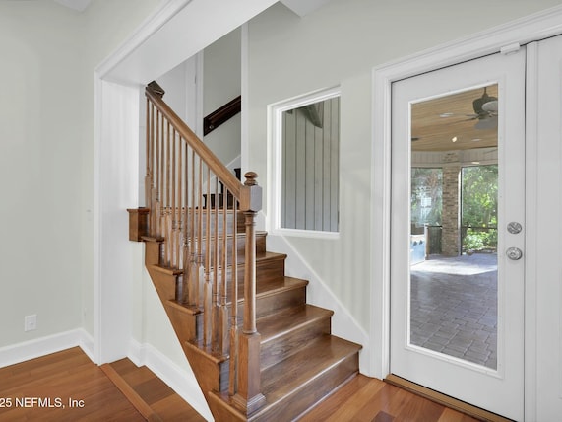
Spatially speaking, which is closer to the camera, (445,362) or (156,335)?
(445,362)

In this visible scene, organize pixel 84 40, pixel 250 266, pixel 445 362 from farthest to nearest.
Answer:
pixel 84 40 > pixel 445 362 > pixel 250 266

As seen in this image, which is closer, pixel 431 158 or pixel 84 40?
pixel 431 158

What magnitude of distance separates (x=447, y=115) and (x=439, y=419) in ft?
5.70

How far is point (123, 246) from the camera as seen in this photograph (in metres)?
2.52

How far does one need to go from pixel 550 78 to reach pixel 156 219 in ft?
8.14

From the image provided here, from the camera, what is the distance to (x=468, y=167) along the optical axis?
1.87 m

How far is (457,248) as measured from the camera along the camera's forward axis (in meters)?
1.95

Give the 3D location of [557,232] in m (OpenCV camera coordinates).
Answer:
(1.36, 0.10, 1.53)

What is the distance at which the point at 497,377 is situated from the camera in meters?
1.69

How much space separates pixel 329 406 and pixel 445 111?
1893 mm

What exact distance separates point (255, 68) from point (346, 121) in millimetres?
1197

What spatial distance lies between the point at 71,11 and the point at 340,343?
11.4ft

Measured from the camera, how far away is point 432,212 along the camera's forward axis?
202 cm

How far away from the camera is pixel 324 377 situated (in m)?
1.88

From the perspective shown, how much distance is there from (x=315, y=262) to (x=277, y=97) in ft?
4.77

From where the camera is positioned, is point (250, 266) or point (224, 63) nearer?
point (250, 266)

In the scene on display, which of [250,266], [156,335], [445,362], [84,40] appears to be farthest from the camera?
[84,40]

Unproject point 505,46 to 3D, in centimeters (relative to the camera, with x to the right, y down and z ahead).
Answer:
(117, -85, 162)

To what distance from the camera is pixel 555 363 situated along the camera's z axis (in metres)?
1.52

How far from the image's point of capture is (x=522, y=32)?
5.11 ft

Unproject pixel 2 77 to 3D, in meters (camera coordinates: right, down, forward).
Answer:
(-2.10, -1.01, 2.47)

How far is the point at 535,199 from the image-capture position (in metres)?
1.58
